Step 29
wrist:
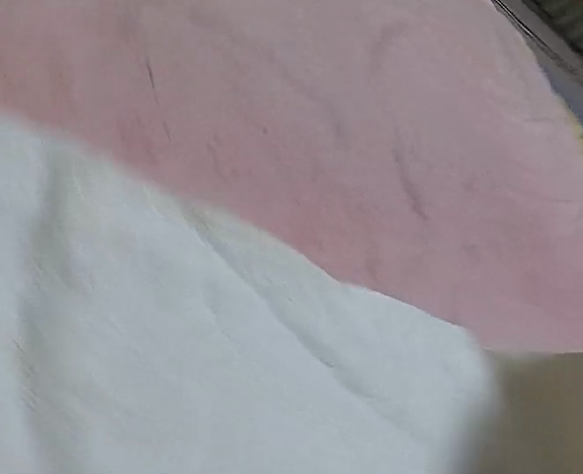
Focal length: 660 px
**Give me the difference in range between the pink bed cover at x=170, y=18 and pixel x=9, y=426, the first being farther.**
About 0.155 meters.

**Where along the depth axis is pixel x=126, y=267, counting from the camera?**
About 0.205 meters.

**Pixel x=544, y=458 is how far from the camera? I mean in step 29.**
0.298 meters or so.

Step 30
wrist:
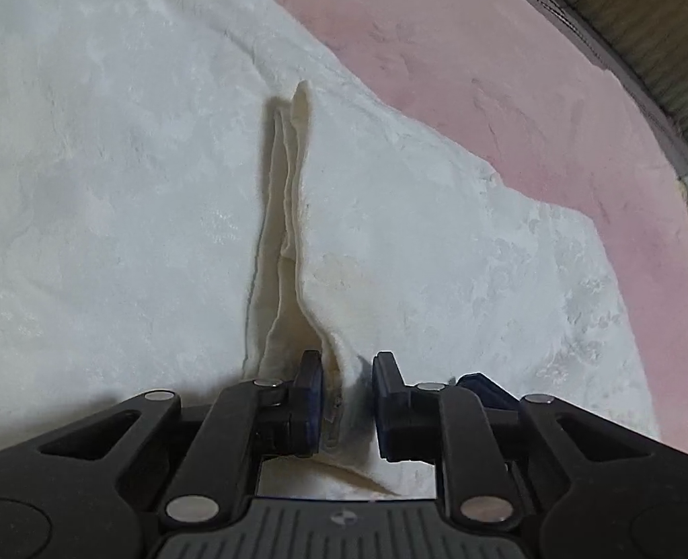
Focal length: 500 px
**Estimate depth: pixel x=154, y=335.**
Pixel x=154, y=335 sits about 0.147 meters away.

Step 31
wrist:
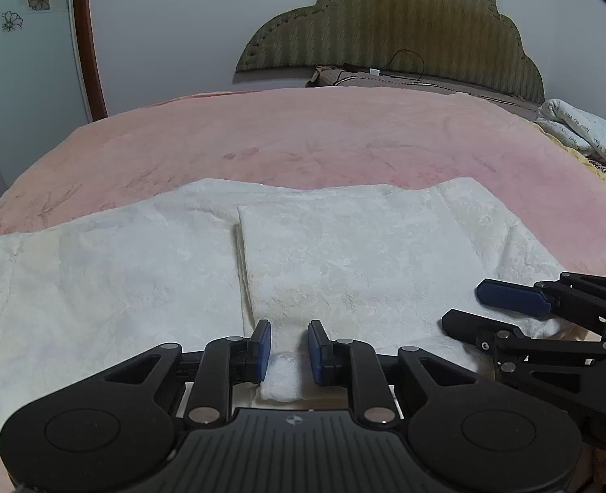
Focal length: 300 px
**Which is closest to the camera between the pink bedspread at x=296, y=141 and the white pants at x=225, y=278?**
The white pants, by the look of it.

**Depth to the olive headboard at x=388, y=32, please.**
1.185 meters, roughly.

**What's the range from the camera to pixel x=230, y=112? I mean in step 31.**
0.506 meters, roughly.

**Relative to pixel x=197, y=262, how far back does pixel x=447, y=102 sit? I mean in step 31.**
Roughly 0.437 meters farther from the camera.

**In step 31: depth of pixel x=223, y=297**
I'd estimate 0.184 meters.

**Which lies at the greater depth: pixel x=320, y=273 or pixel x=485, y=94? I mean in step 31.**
Pixel x=485, y=94, it's more distant.

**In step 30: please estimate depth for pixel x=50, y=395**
Roughly 0.122 meters from the viewpoint.

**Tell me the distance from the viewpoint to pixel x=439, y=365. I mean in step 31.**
Around 0.085 meters.

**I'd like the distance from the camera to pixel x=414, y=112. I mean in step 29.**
I'd estimate 0.455 meters.

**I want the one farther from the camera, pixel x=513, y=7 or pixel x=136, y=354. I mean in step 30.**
I think pixel x=513, y=7.

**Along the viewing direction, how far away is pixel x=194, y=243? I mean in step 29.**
It's roughly 0.232 meters from the lens.

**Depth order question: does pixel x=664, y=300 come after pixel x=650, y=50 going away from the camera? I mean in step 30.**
no

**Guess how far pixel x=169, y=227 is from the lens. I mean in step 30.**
About 0.161 meters from the camera.

